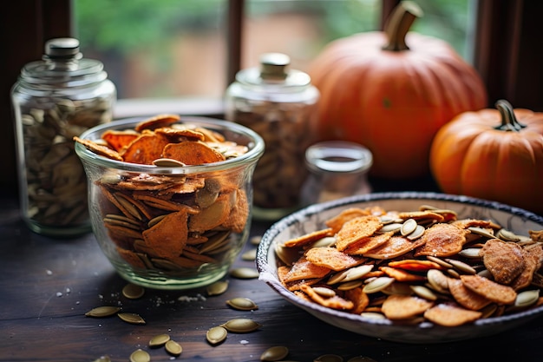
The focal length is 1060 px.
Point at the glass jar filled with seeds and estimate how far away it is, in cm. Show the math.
Location: (51, 134)
Endpoints: (48, 234), (65, 38)
Size in pixels = sqrt((65 - 48)^2 + (234 - 38)^2) = 197 px
Actual size: about 14.2 cm
Depth = focal length * actual size / size in pixels = 1060 * 14.2 / 197 = 76.4 cm
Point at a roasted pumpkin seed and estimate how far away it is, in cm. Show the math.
Location: (241, 325)
Endpoints: (220, 325), (261, 325)
Size in pixels = 261 - 220 = 41 px
Actual size: about 2.6 cm
Depth = focal length * actual size / size in pixels = 1060 * 2.6 / 41 = 67.2 cm
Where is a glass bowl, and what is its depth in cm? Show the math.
Location: (171, 209)
Endpoints: (91, 218), (251, 199)
Size in pixels = sqrt((251 - 91)^2 + (218 - 199)^2) = 161 px
Actual size: about 10.3 cm
Depth = focal length * actual size / size in pixels = 1060 * 10.3 / 161 = 67.8 cm
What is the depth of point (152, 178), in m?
0.66
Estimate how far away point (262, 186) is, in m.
0.81
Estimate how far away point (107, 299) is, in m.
0.69
